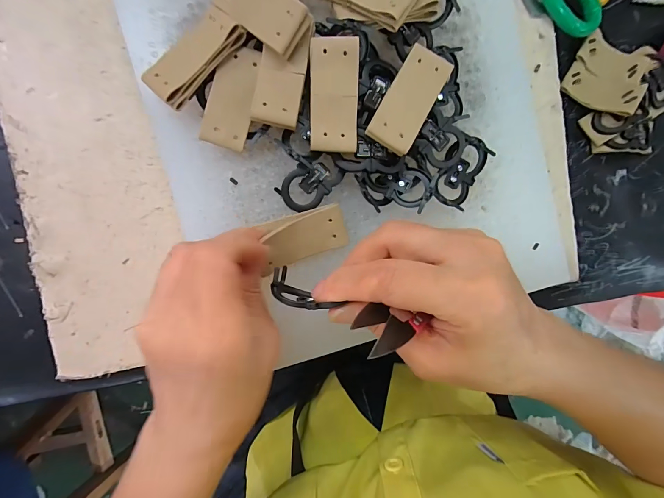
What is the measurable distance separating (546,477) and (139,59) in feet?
1.198

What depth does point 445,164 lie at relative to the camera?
8.83 inches

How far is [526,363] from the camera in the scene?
6.16 inches

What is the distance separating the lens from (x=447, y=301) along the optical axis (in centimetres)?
13.3

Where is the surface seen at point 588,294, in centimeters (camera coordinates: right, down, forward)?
(23.4, 4.1, 30.3)

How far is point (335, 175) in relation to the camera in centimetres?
21.6

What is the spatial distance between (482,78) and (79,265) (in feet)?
0.995

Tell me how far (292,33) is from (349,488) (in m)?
0.292

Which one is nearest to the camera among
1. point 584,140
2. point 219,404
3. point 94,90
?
point 219,404

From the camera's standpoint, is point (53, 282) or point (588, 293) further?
point (588, 293)

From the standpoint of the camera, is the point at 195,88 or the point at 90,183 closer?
the point at 195,88

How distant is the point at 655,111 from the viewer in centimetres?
29.3

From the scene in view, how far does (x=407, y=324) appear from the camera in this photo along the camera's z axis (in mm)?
149

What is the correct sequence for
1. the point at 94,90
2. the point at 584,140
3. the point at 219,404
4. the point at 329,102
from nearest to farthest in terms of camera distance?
the point at 219,404
the point at 329,102
the point at 94,90
the point at 584,140

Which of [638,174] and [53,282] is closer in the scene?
[53,282]

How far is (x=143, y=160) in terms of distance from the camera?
0.753 feet

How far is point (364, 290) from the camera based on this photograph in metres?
0.140

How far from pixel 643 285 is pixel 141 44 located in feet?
1.469

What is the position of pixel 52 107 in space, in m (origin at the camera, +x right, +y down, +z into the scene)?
(-0.182, -0.092, 0.221)

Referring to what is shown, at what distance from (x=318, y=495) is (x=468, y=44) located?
0.331 metres

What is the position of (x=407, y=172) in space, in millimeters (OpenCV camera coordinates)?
(51, -52, 227)

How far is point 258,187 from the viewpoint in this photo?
0.218 m

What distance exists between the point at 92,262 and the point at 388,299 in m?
0.205
